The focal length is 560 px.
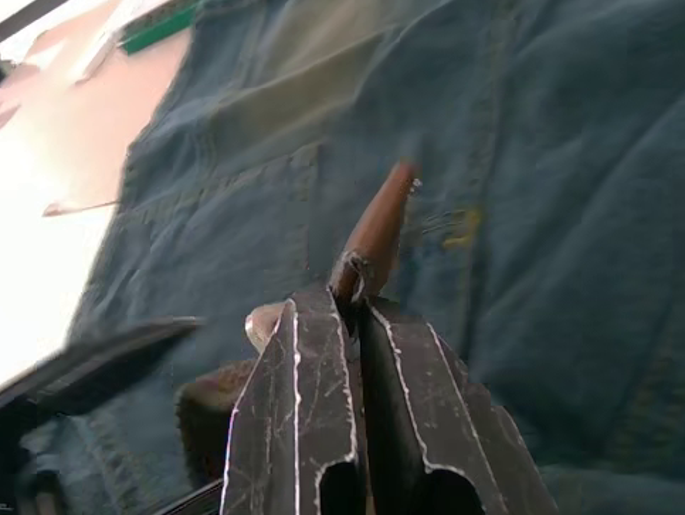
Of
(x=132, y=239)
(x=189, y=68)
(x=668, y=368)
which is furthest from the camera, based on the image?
(x=189, y=68)

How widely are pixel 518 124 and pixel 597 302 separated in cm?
8.6

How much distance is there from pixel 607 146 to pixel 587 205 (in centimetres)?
2.6

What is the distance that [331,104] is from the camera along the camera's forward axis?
1.002 feet

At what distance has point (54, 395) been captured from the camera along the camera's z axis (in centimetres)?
15.6

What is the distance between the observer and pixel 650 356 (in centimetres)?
15.7

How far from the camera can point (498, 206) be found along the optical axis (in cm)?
20.9

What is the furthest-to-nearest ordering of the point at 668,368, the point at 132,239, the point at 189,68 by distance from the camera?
the point at 189,68 → the point at 132,239 → the point at 668,368

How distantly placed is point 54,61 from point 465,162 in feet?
2.229

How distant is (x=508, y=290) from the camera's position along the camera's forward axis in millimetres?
186

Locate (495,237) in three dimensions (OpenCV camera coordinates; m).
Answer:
(0.054, -0.007, 0.201)

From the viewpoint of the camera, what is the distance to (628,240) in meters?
0.178

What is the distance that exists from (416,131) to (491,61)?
44 millimetres

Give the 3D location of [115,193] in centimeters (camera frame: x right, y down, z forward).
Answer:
(-16.6, -4.6, 39.8)

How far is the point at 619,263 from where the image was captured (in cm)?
17.5

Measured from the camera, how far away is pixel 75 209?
415 mm

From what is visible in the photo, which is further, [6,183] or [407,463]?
[6,183]

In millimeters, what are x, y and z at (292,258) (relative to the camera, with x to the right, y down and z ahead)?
(-23, 1, 253)

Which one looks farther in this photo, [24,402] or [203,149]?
[203,149]

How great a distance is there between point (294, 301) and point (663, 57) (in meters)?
0.190

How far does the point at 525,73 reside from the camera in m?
0.235

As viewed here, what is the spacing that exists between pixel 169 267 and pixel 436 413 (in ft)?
0.850
